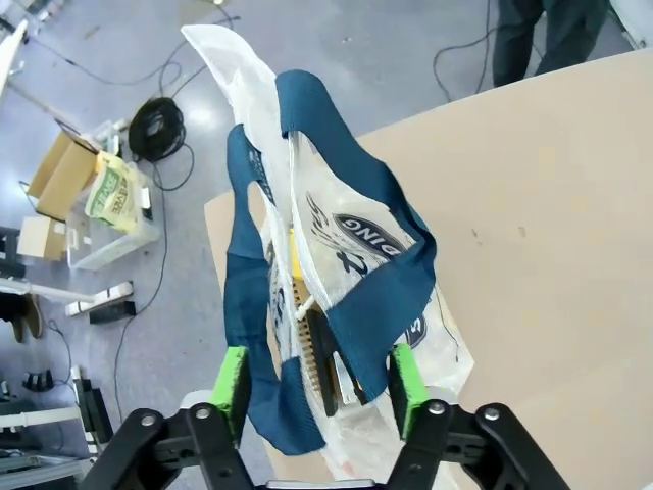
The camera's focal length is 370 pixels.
Identify the one closer to the camera: point column 181, row 136 or point column 442, row 275. point column 442, row 275
Identify the one closer to the camera: point column 334, row 19 or point column 554, row 324. point column 554, row 324
Identify the one closer to the camera: point column 117, row 406 or point column 532, row 291. point column 532, row 291
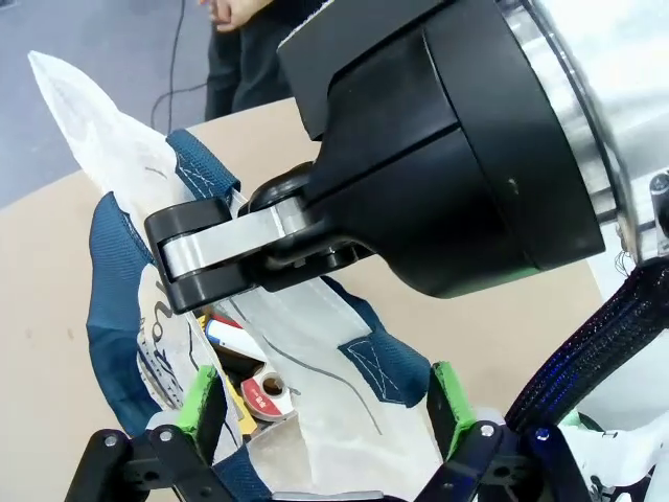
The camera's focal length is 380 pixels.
Identify the one closer to the camera: point column 178, row 73 or point column 433, row 166. point column 433, row 166
Identify the one closer to the camera: point column 186, row 429 or point column 581, row 432. point column 186, row 429
Identify the one closer to the camera: point column 14, row 304 or point column 627, row 398. point column 14, row 304
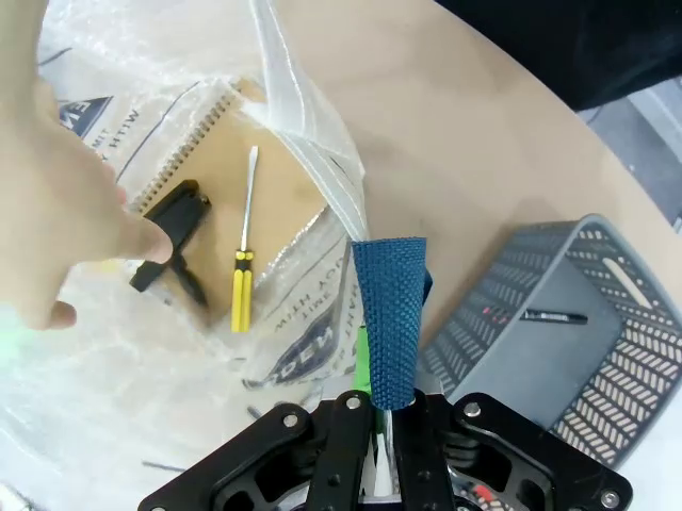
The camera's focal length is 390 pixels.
Identify the one closer to the camera: point column 409, row 50 or point column 596, row 124. point column 409, row 50
Identify the one closer to the camera: the yellow-handled screwdriver at column 243, row 277 or point column 61, row 484. the yellow-handled screwdriver at column 243, row 277
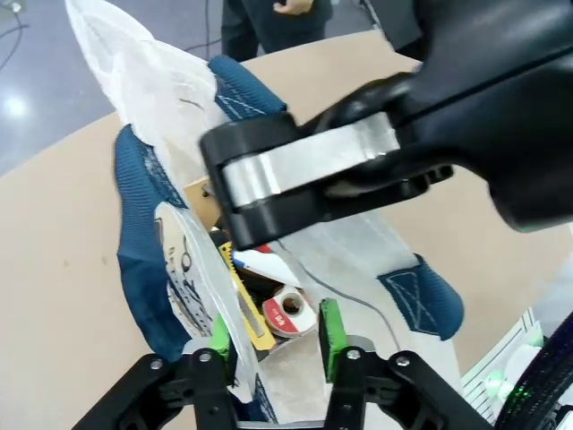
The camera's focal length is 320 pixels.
Identify the one closer to the camera: point column 44, row 96 or point column 174, row 394. point column 174, row 394
Identify the one closer to the camera: point column 45, row 330 or point column 487, row 328. point column 45, row 330
